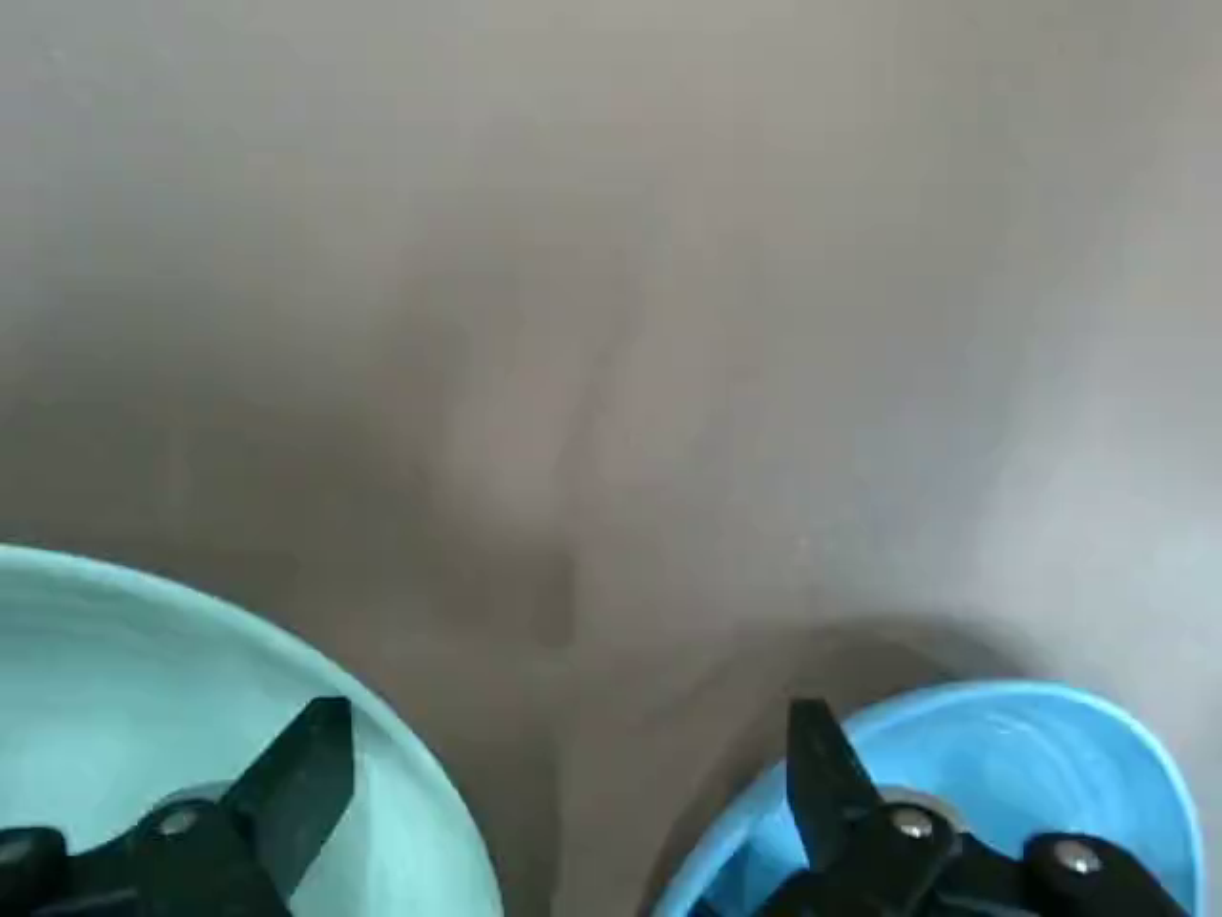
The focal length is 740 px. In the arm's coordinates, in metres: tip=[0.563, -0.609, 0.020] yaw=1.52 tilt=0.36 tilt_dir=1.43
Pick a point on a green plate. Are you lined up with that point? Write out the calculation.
Green plate: at (174, 686)
Going straight down, the gripper lands at: (555, 678)
Error right in the image ≈ -0.076 m
Error up in the image ≈ 0.012 m
Image right, in the arm's axes = (cos(yaw), sin(yaw)) = (cos(1.52), sin(1.52)) = (0.051, 0.999)
Image up, in the arm's axes = (-sin(yaw), cos(yaw)) = (-0.999, 0.051)
Move = error right × image right + error up × image up = -0.076 × (0.051, 0.999) + 0.012 × (-0.999, 0.051) = (-0.016, -0.075) m
Goal = tip + move = (0.563, -0.609) + (-0.016, -0.075) = (0.547, -0.684) m
Distance to move = √((-0.016)² + (-0.075)²) = 0.077 m
Lined up (within 0.02 m)? 0.077 ≥ 0.02, so no
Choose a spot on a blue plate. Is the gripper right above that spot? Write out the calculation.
Blue plate: at (995, 767)
Going straight down, the gripper lands at: (555, 678)
Error right in the image ≈ 0.119 m
Error up in the image ≈ -0.037 m
Image right, in the arm's axes = (cos(yaw), sin(yaw)) = (cos(1.52), sin(1.52)) = (0.051, 0.999)
Image up, in the arm's axes = (-sin(yaw), cos(yaw)) = (-0.999, 0.051)
Move = error right × image right + error up × image up = 0.119 × (0.051, 0.999) + (-0.037) × (-0.999, 0.051) = (0.043, 0.117) m
Goal = tip + move = (0.563, -0.609) + (0.043, 0.117) = (0.606, -0.492) m
Distance to move = √(0.043² + 0.117²) = 0.125 m
Lined up (within 0.02 m)? 0.125 ≥ 0.02, so no
